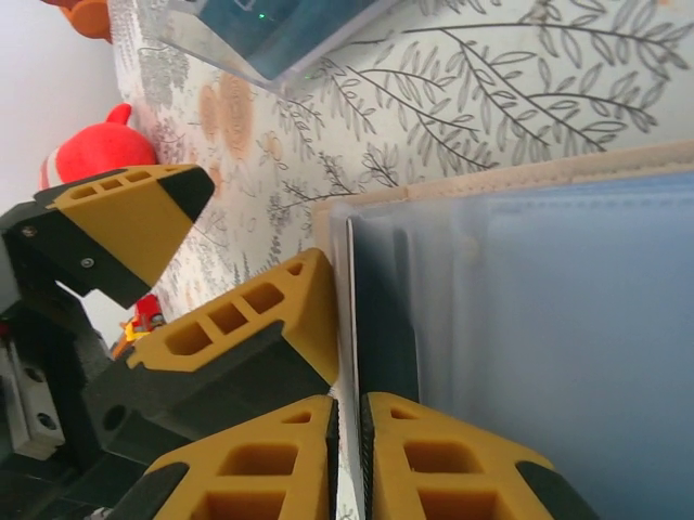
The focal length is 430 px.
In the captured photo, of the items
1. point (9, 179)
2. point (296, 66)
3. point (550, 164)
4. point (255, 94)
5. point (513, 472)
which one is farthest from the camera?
point (9, 179)

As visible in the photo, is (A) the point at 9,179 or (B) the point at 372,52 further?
(A) the point at 9,179

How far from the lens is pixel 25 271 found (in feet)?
0.50

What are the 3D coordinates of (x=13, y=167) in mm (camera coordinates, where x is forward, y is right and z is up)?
(521, -412, 113)

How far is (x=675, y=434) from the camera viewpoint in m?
0.07

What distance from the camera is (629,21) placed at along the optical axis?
0.07 m

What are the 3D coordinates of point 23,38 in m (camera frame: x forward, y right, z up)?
(0.486, -0.372, 0.253)

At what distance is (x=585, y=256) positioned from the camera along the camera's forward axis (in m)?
0.07

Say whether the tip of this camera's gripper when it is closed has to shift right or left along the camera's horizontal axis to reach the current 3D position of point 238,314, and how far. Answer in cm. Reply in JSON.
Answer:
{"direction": "left", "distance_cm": 3.1}

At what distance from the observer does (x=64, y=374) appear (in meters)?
0.14

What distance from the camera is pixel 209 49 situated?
0.14 m

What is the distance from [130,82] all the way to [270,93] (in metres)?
0.32

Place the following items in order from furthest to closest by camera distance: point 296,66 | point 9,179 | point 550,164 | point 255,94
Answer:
point 9,179 → point 255,94 → point 296,66 → point 550,164

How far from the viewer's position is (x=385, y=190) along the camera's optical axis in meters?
0.12

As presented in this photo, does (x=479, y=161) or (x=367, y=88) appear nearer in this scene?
(x=479, y=161)

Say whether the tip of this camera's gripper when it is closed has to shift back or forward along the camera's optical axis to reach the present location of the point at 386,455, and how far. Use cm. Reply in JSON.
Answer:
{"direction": "back", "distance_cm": 2.8}

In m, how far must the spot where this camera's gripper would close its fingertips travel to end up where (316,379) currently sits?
0.03

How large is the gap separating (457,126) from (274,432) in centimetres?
7.6

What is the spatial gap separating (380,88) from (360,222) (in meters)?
0.04

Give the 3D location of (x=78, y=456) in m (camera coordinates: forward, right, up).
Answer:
(0.117, -0.075, -0.055)

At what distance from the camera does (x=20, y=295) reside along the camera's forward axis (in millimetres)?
133

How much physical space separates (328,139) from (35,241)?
12.6 centimetres

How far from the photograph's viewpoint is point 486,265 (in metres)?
0.09

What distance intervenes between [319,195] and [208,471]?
0.11 metres

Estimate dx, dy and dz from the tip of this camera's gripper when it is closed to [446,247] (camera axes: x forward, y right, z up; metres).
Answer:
(0.002, 0.021, 0.037)

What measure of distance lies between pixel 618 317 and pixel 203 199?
18.4 centimetres

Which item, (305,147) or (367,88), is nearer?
(367,88)
